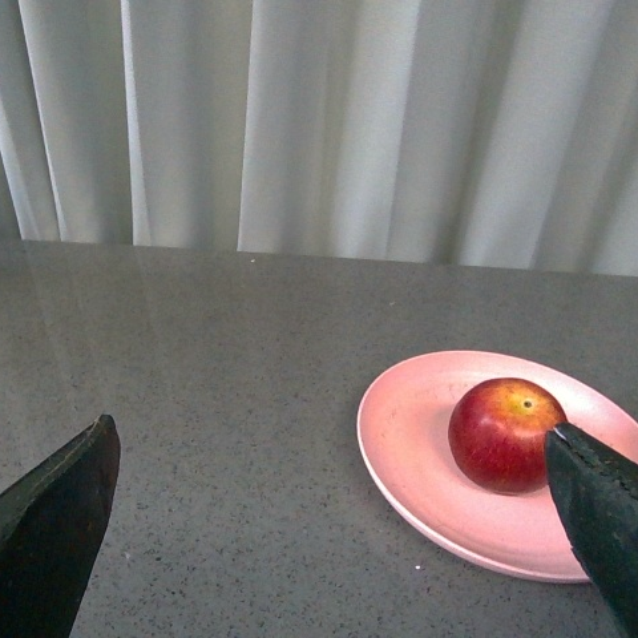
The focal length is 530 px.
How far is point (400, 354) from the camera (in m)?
0.541
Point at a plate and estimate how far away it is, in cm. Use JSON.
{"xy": [402, 432], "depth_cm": 43.7}
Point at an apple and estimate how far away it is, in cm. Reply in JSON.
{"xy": [501, 419], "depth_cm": 35.3}
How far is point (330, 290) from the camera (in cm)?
66.0
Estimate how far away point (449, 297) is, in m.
0.647
